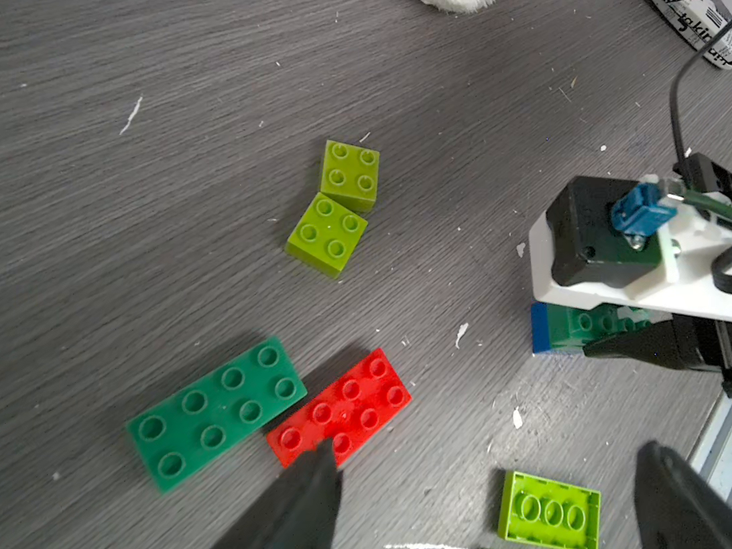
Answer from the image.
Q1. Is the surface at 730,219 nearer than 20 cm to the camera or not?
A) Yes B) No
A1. A) Yes

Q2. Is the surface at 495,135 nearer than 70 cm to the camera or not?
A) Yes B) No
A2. A) Yes

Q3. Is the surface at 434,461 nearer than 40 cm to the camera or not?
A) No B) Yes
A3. B) Yes

